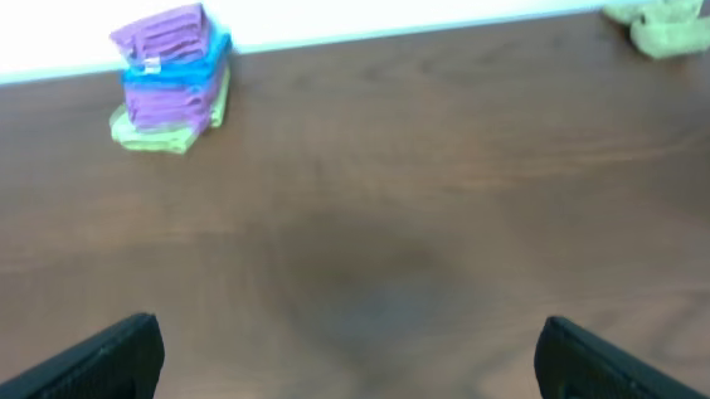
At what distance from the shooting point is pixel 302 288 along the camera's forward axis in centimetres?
43.3

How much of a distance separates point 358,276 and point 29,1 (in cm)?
61.5

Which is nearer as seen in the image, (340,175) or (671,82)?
(340,175)

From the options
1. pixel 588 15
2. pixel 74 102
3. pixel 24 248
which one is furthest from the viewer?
pixel 588 15

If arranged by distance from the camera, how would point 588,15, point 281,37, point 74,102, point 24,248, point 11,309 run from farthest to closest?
point 588,15, point 281,37, point 74,102, point 24,248, point 11,309

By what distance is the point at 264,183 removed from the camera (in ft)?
1.688

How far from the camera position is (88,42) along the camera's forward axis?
62.7 centimetres

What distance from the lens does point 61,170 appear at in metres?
0.523

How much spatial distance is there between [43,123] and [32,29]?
154 mm

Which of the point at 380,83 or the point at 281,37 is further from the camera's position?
the point at 281,37

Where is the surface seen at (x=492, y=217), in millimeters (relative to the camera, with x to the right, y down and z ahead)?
(163, 21, 489)

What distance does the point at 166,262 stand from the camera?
44.7 centimetres

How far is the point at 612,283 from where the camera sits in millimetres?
440

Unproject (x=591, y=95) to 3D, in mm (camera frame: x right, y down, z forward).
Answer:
(357, -159, 620)

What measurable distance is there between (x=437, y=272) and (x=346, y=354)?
0.130m

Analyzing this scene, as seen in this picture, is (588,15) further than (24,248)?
Yes

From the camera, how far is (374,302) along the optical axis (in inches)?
16.72

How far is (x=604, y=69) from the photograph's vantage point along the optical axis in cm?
65.6

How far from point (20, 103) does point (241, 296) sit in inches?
19.30

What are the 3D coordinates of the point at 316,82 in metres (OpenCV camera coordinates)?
(-0.060, -0.182, 0.631)

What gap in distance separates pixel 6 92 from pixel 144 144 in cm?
28.7

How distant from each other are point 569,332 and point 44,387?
0.094 metres

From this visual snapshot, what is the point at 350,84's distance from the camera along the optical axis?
0.628 metres
